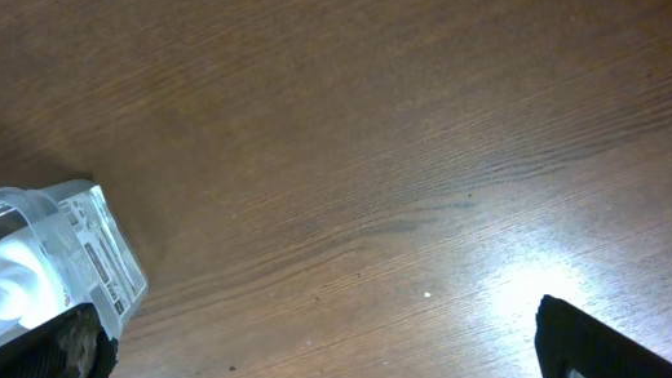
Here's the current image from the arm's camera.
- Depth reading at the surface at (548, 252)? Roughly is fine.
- 0.36 meters
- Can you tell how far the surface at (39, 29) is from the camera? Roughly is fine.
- 0.30 meters
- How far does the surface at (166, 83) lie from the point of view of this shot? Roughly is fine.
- 0.31 meters
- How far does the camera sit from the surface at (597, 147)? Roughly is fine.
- 0.35 meters
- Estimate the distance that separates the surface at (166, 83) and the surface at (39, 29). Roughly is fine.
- 0.10 meters
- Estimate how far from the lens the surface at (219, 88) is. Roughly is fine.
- 0.32 meters
